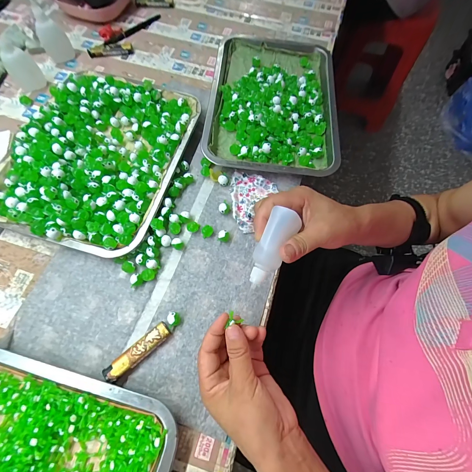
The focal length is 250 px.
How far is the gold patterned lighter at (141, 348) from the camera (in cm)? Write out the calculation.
Opposite edges: (105, 380), (169, 327)
Actual size: about 9.5 cm
Size in the image = sqrt((169 - 105)^2 + (380 - 327)^2) = 83 px
Depth = focal length * actual size / size in the image = 250 * 9.5 / 83 = 28.6 cm
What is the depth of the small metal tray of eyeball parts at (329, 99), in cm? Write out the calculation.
Opposite edges: (268, 38), (268, 172)
Actual size: about 22.8 cm
Size in the image = 172 - 38 = 134 px
Depth = focal length * actual size / size in the image = 250 * 22.8 / 134 = 42.5 cm
